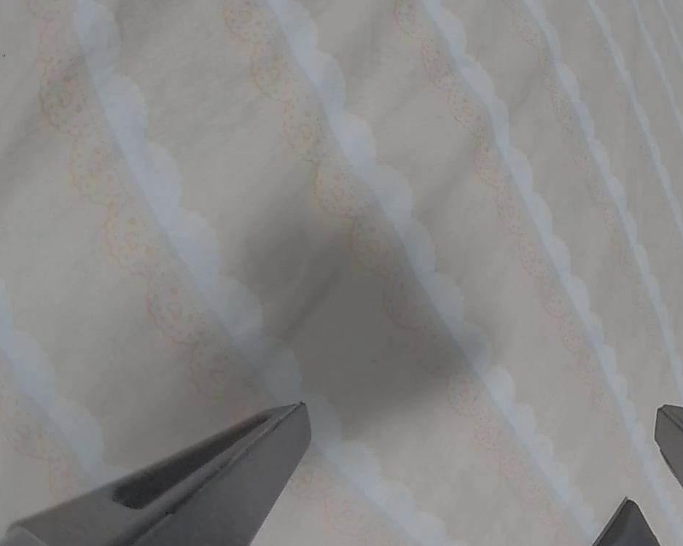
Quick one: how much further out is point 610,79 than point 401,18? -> Approx. 44 millimeters
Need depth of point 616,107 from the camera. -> Approx. 204 millimeters
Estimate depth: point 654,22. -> Approx. 223 millimeters
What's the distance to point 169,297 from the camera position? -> Approx. 138 millimeters
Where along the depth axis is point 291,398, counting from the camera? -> Approx. 147 millimeters
